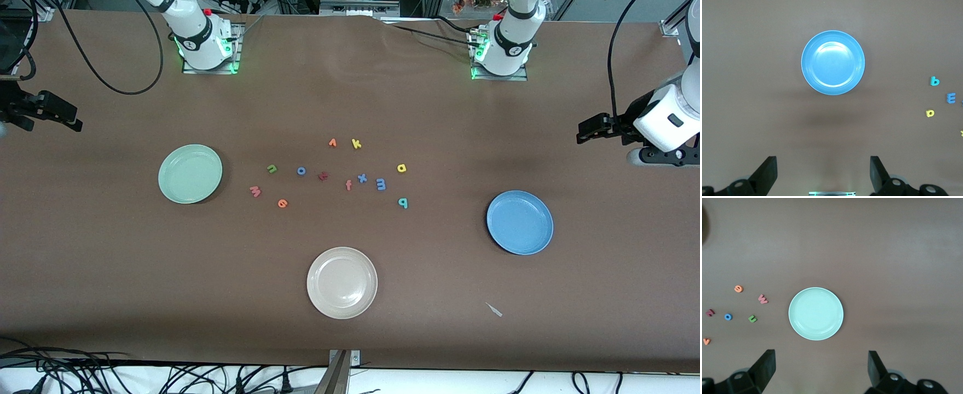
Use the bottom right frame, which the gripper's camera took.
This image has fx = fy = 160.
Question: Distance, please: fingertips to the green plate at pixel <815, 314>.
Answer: 43.1cm.

